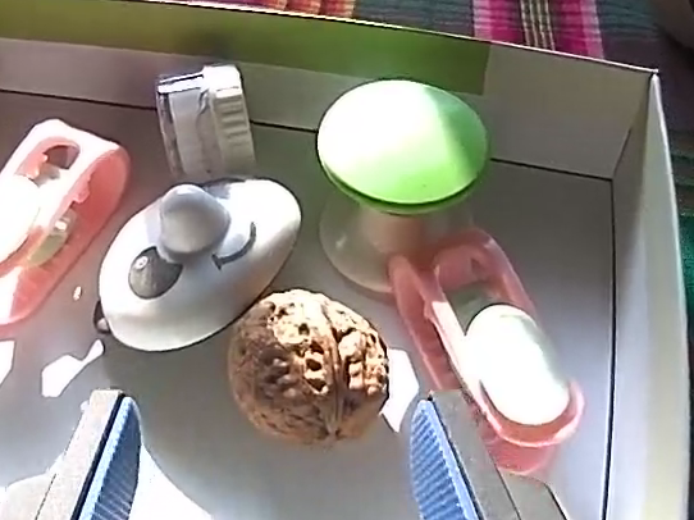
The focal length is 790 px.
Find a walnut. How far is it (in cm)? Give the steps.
Position in the image: (307, 364)
Endpoints: (227, 367), (388, 367)
Span in pixels = 388 − 227 = 161 px
Actual span ≈ 2.8 cm
Distance from the camera = focal length × actual span / span in pixels = 790 × 2.8 / 161 = 13.7 cm
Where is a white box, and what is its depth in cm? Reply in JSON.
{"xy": [640, 251], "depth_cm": 14.3}
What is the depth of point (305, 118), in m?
0.188
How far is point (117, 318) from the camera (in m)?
0.149
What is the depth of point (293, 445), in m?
0.144
